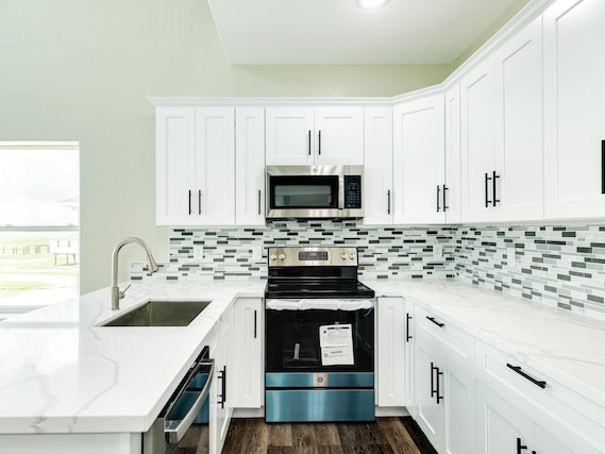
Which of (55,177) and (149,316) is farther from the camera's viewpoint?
(55,177)

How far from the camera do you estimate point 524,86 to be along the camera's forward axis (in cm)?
164

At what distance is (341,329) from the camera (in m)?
2.32

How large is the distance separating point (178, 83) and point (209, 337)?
2195mm

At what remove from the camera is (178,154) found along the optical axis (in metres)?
2.56

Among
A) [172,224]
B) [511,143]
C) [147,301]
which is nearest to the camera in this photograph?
[511,143]

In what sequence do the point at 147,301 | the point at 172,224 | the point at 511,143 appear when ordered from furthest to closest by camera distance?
1. the point at 172,224
2. the point at 147,301
3. the point at 511,143

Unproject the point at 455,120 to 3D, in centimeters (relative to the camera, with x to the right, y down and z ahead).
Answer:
(95, -66, 232)

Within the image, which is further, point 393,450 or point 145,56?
point 145,56

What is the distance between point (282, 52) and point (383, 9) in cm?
83

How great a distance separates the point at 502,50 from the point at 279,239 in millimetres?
1843

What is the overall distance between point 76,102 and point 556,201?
3.22m

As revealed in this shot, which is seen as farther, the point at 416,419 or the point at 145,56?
the point at 145,56

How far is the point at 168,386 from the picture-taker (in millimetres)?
908

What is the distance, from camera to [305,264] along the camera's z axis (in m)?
2.81

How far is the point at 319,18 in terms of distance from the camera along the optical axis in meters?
2.26

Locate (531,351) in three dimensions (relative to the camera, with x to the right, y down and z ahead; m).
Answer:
(0.74, 0.40, 1.21)

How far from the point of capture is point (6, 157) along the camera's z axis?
2901mm

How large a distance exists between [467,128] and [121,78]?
256 centimetres

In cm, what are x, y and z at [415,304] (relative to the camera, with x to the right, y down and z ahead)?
(68, 47, 224)

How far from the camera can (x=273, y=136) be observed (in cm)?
259

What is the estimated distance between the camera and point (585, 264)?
1716 millimetres

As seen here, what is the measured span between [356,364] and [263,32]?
2.25 meters
